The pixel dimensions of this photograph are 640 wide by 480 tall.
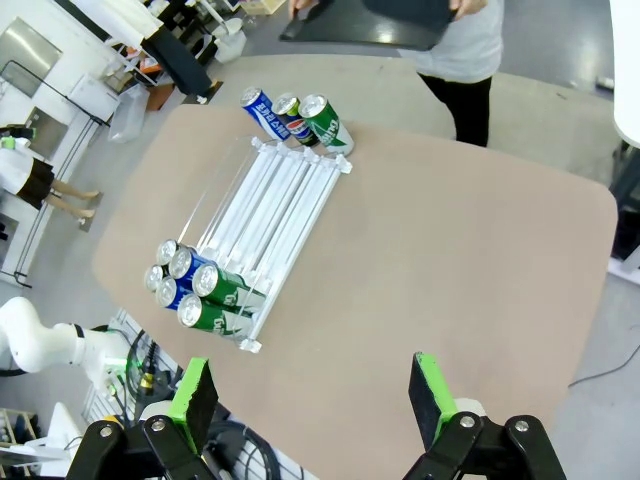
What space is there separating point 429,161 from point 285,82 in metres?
1.933

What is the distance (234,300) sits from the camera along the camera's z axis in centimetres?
56.8

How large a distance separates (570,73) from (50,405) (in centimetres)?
452.5

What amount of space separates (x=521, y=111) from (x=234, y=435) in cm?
172.6

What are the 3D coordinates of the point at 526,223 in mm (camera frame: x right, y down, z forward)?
(310, -39, 487)

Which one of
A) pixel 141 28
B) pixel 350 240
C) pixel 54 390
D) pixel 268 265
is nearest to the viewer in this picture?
pixel 350 240

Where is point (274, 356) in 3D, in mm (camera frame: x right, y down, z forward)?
(-78, 182, 599)

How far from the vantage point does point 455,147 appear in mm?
579

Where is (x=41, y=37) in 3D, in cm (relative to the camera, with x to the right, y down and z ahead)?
(-301.4, -229.2, 257.5)

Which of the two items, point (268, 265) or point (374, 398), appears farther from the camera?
point (268, 265)

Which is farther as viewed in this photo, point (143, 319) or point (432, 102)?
point (432, 102)

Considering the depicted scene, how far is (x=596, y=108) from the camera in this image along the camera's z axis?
128.2 cm

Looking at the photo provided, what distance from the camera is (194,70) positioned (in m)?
2.325

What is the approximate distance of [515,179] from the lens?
0.515m

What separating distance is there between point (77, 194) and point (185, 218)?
2769mm

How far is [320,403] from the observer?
1.761ft

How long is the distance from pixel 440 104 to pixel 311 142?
1240mm

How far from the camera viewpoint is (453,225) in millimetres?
539

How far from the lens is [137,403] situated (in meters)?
0.859

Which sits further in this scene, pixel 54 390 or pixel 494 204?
pixel 54 390

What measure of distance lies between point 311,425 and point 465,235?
0.380m

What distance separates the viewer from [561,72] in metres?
1.411

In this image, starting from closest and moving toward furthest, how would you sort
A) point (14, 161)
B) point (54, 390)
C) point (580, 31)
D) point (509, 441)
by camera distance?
1. point (509, 441)
2. point (580, 31)
3. point (14, 161)
4. point (54, 390)
